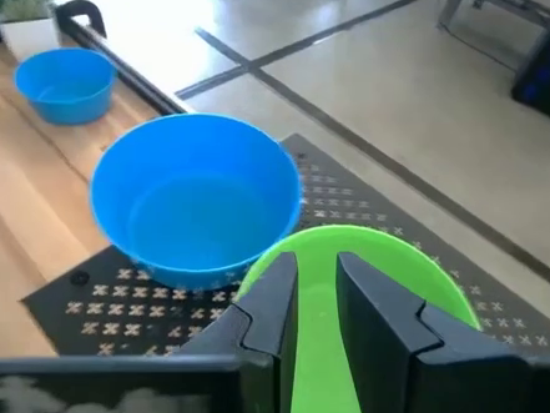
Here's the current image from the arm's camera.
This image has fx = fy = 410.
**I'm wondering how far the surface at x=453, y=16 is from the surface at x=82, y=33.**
My estimate is 290 cm.

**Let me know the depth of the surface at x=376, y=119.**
202 cm from the camera.

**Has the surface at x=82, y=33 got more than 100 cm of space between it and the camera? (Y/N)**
N

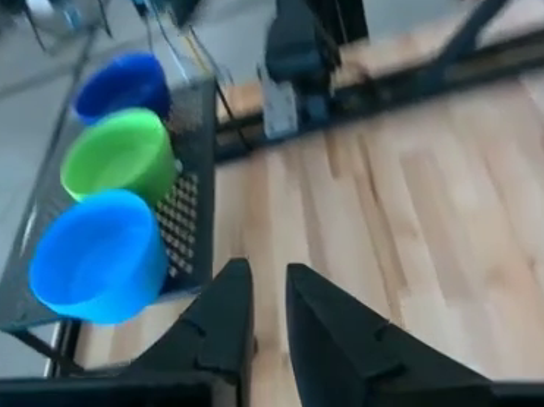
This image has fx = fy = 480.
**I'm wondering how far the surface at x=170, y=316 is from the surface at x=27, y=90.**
My estimate is 312 cm.

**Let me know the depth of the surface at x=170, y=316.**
59 cm from the camera.

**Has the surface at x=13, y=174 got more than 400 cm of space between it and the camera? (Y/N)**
N

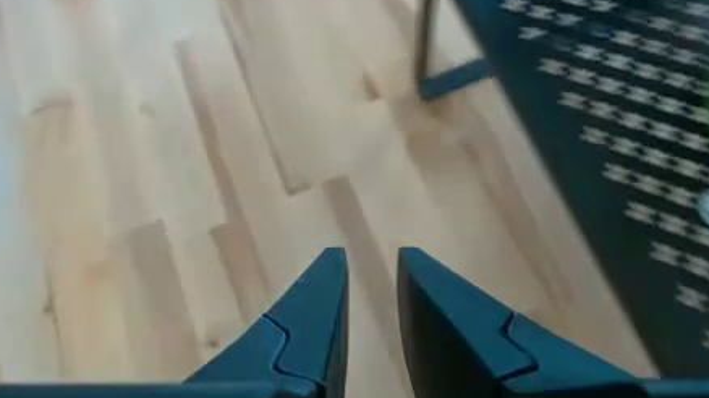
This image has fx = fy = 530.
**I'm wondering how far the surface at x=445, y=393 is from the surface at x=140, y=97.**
My estimate is 37 cm.

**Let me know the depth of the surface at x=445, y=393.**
8 cm from the camera.

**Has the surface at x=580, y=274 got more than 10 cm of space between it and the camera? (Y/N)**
Y

